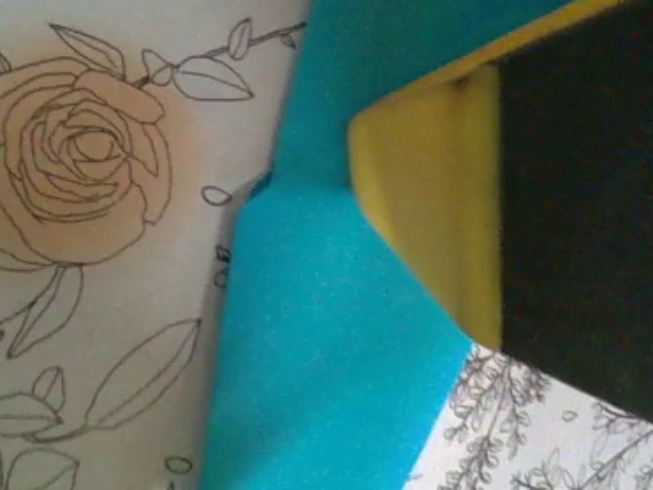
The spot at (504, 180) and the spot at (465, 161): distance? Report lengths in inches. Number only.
0.2
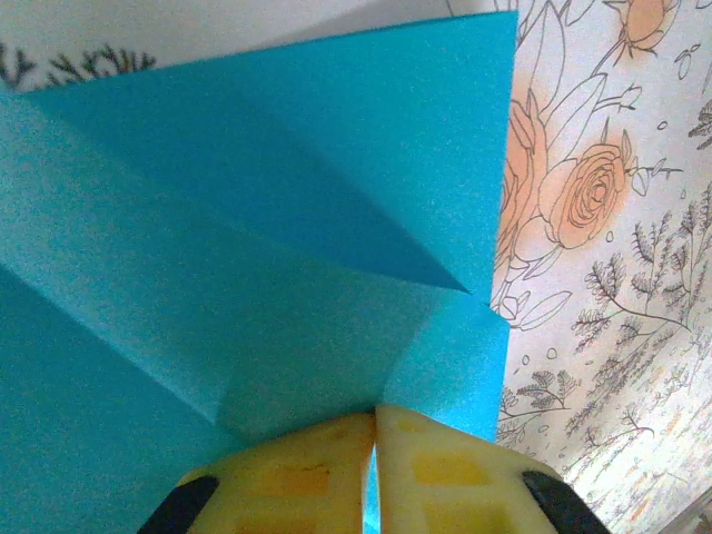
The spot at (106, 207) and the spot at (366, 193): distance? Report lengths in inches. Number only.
1.3
